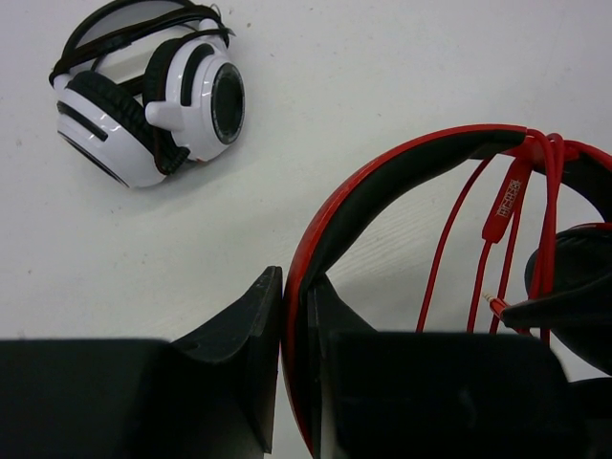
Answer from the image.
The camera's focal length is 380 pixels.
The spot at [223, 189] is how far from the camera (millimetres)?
350 mm.
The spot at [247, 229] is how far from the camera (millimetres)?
341 mm.
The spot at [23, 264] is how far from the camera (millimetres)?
332 mm.
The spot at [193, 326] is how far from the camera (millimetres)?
319 mm.
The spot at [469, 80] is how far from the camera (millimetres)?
380 mm.
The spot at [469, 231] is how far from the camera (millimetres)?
340 mm.
